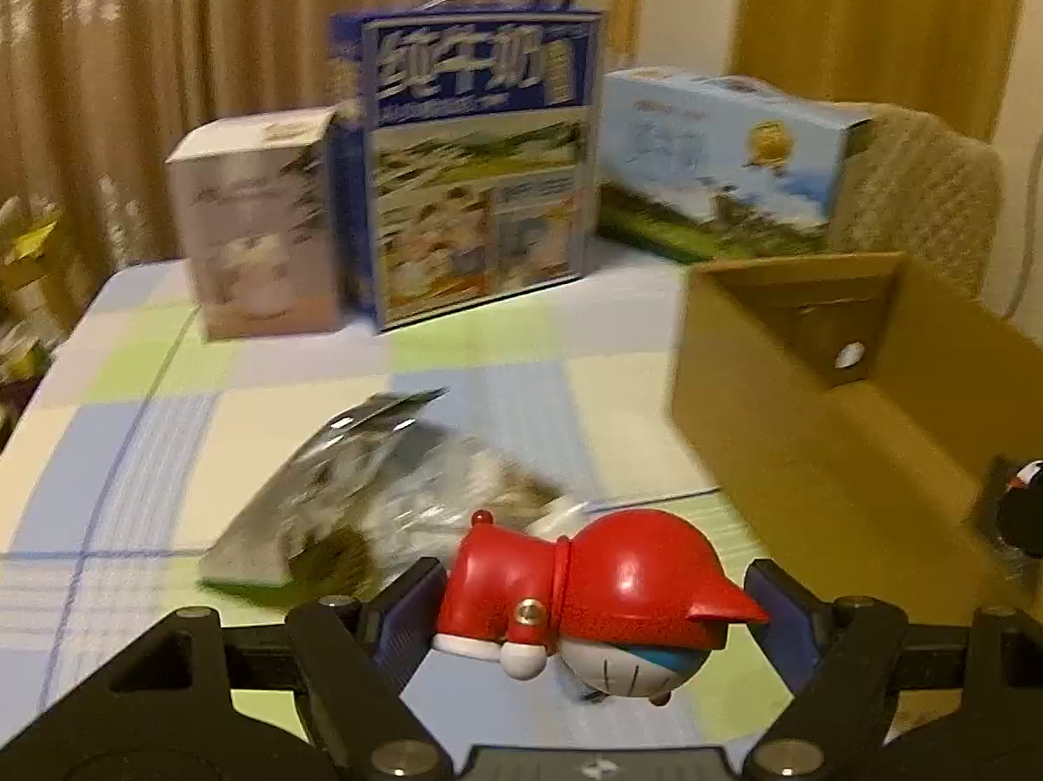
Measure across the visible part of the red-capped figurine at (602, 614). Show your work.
Physical size ~ 3.8 cm
Opposite edges: (590, 685), (621, 512)
Apparent size = sqrt((621 - 590)**2 + (685 - 512)**2) = 176 px
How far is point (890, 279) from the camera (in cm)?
50.0
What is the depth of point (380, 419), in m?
0.41
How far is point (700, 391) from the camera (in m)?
0.44
